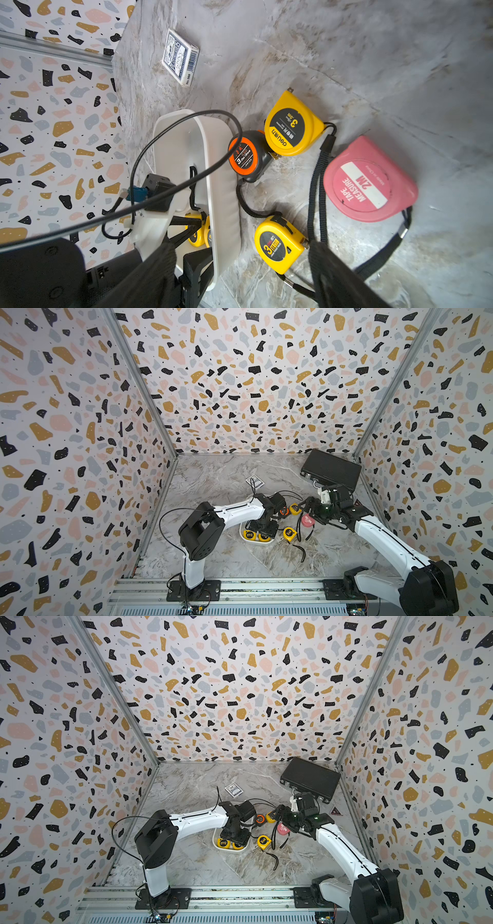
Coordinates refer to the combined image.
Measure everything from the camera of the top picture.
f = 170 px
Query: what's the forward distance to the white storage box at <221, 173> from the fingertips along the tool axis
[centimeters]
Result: 13.2cm.
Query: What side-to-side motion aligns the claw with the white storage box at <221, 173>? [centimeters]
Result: Left: 3.0cm.
